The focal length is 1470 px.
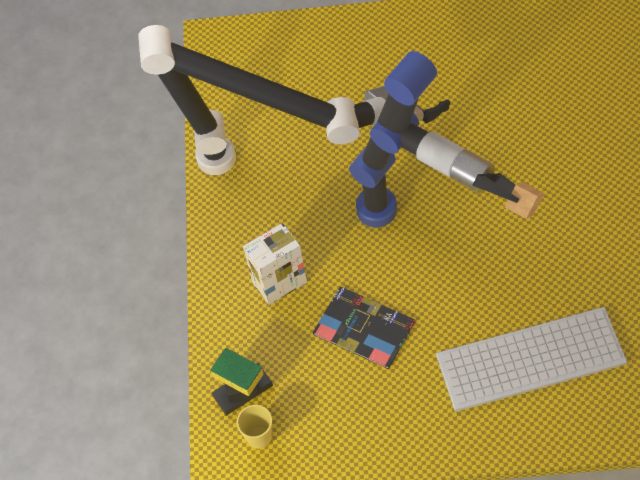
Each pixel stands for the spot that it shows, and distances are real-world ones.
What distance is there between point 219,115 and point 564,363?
35.58 inches

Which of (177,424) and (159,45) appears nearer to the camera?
(159,45)

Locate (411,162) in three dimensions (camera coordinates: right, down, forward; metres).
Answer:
(0.200, -0.170, 3.226)

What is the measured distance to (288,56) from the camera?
3396 mm

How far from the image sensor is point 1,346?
3862 mm

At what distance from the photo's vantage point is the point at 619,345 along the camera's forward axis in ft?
9.690

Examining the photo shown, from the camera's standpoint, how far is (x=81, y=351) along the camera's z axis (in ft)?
12.583

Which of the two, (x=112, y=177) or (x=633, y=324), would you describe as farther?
(x=112, y=177)

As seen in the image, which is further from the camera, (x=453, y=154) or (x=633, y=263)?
(x=633, y=263)

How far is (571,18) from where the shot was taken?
3383mm

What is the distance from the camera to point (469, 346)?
2.980 meters

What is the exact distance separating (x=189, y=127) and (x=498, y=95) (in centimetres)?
69.7

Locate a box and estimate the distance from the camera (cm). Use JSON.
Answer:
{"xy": [275, 263], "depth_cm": 295.9}

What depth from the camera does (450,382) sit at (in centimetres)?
294.4

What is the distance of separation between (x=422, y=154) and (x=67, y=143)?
166.2cm

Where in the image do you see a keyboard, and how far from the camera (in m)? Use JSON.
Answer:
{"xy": [530, 359], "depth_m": 2.951}

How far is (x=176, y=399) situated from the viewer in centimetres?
374.5

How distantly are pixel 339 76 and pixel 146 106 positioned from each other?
39.64 inches

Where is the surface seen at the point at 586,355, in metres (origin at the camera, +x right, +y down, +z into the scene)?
(0.533, 0.231, 2.945)
